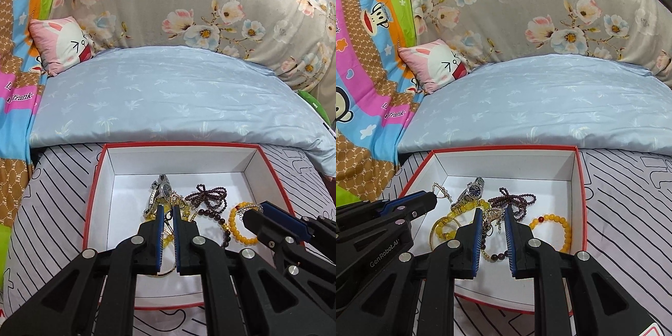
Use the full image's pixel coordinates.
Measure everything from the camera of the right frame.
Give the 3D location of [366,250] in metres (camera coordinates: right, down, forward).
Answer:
(-0.064, 0.038, 0.046)

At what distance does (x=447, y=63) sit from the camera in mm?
717

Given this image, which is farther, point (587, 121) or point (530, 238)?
point (587, 121)

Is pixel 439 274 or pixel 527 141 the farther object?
pixel 527 141

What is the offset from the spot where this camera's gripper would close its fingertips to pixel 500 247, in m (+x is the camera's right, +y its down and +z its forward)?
(0.004, 0.054, 0.050)

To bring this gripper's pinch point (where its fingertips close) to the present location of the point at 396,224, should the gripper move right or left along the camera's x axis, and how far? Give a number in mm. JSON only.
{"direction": "left", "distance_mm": 59}

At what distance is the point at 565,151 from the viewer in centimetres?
19.4

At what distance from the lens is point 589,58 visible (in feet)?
2.18

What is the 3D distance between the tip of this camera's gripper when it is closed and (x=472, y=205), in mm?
107

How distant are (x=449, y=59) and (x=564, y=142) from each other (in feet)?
2.79

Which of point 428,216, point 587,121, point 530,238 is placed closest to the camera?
point 530,238

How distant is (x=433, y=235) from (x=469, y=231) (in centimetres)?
15.4

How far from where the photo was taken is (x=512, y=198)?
21.6cm

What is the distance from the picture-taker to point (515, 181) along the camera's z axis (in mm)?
248

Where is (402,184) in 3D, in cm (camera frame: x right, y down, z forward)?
(-22.6, 3.4, 30.3)

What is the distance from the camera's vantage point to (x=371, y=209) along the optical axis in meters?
0.10

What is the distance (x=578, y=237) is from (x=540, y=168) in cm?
11.7

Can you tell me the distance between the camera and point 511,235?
0.08 metres

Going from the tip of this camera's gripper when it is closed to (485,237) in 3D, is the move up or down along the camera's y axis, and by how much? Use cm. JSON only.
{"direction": "down", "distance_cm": 4.7}

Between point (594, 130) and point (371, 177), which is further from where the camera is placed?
point (371, 177)

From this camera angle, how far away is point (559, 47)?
71.0 centimetres

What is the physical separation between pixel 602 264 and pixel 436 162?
291mm

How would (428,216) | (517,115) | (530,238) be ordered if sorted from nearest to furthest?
1. (530,238)
2. (428,216)
3. (517,115)

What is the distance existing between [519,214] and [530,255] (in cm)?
13.6

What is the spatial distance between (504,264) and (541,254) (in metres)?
0.12

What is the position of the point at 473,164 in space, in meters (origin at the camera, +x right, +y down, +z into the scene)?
(-0.049, -0.005, 0.252)

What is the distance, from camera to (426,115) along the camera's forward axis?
46.5 centimetres
